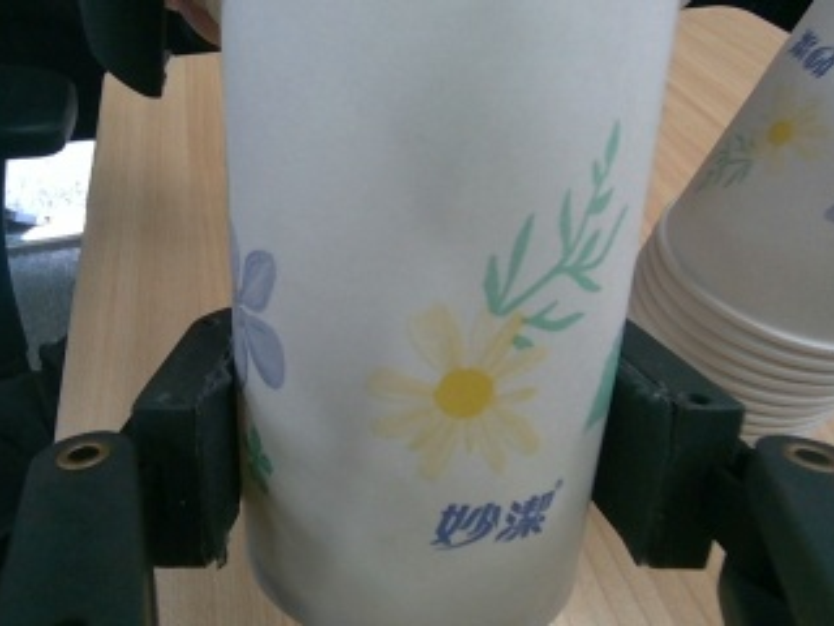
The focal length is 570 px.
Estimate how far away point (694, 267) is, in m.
0.156
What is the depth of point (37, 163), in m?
1.455
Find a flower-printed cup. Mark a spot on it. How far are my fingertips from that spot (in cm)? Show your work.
Where the fingertips would meet: at (400, 345), depth ≈ 11.2 cm
Flower-printed cup: at (444, 121), depth ≈ 4.9 cm
Forward = object depth - fingertip depth = 4.9 - 11.2 = -6.3 cm
Right of the fingertips ≈ -0.1 cm
Down from the fingertips ≈ -2.3 cm
Total distance = √(forward² + right² + down²) = √((-6.3)² + (-0.1)² + (-2.3)²) = 6.7 cm
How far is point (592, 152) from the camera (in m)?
0.053
